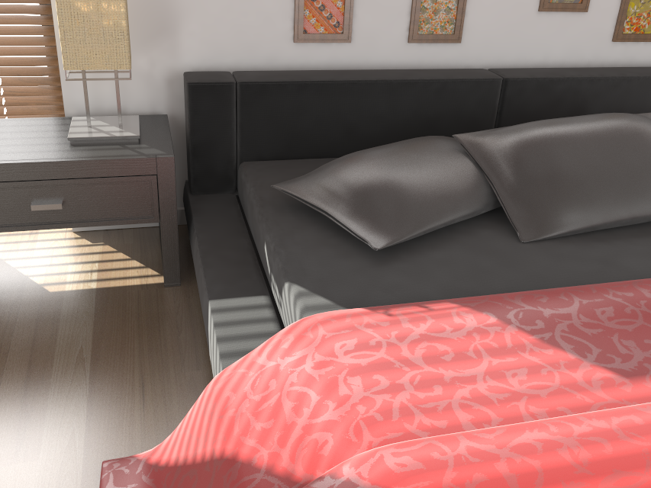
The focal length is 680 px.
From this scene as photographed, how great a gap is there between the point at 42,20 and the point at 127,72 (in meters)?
0.41

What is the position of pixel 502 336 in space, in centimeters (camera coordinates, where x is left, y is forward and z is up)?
(-35, 134, -18)

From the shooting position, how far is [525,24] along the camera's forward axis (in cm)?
245

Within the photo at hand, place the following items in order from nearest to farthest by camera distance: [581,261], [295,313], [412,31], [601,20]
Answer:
[295,313]
[581,261]
[412,31]
[601,20]

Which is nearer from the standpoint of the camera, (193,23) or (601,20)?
(193,23)

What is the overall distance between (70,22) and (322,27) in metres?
0.83

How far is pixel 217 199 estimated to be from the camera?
7.26 ft

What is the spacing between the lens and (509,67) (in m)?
2.51

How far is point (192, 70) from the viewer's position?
2224 millimetres

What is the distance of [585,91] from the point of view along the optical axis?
242 centimetres

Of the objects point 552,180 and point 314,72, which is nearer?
point 552,180

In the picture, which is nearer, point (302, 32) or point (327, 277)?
point (327, 277)

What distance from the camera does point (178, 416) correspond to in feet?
5.17

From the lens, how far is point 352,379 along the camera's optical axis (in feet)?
3.95

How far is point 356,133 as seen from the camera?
2.27m

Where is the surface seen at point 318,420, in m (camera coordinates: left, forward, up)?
(0.01, 1.15, -0.30)

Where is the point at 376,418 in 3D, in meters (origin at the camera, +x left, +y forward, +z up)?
(-0.08, 1.12, -0.29)

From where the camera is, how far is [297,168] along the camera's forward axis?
216 cm

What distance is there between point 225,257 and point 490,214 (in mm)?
756

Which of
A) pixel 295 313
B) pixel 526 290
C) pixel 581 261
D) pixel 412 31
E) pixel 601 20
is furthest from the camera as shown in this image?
pixel 601 20

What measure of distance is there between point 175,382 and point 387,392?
70 centimetres

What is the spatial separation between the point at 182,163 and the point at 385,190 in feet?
2.99

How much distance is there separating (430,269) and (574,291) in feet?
1.07
